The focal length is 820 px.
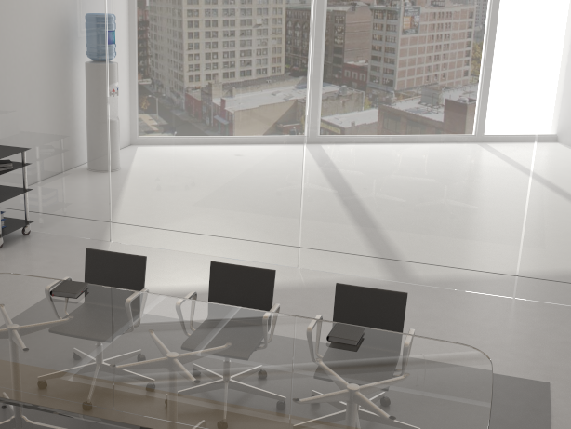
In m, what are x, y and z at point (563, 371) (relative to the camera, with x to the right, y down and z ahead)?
(1.90, 1.08, 5.67)

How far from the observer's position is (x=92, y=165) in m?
7.76

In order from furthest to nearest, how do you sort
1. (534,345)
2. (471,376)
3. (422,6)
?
(422,6), (534,345), (471,376)

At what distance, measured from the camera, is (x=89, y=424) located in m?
4.70

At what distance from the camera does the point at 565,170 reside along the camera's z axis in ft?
21.6

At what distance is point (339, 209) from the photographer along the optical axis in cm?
719

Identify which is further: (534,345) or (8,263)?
(8,263)

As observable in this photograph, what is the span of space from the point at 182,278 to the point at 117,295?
234cm

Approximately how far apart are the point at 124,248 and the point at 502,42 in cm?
383

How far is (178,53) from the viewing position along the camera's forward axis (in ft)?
23.7

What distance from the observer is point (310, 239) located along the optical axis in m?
7.34

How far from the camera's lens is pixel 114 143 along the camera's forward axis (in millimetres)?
7630

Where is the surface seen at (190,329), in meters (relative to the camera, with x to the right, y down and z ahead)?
(-0.50, 0.61, 4.30)

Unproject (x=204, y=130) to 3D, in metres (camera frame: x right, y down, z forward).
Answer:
(-0.73, -0.74, 7.35)

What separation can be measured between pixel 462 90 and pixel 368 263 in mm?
1681

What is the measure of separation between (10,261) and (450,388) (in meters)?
4.74

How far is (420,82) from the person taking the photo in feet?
22.1

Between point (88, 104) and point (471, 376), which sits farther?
point (88, 104)

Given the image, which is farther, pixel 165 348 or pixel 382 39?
pixel 382 39

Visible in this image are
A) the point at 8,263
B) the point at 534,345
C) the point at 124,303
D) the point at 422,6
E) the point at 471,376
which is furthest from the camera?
the point at 8,263

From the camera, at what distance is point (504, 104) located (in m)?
6.59

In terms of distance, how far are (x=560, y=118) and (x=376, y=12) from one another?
1668 millimetres

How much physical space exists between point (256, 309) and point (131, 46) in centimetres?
360
